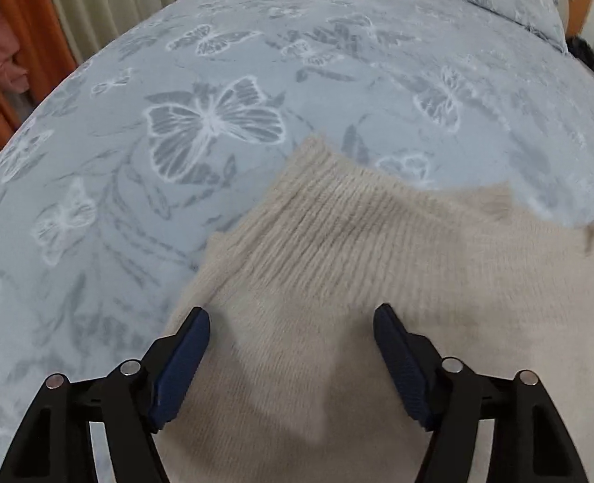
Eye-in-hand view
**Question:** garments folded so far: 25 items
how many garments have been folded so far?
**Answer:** 25 items

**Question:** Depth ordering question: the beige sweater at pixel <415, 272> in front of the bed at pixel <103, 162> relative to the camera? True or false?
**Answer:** true

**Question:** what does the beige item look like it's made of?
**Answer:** ribbed knit fabric

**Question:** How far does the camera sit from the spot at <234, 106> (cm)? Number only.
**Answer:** 22.7

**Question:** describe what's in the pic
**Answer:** A beige ribbed knit garment lies on a bed with a grey-blue butterfly-print cover, with two dark gripper fingers in front of it.

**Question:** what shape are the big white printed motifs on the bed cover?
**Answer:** butterflies

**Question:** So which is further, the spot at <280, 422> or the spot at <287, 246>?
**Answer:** spot at <287, 246>

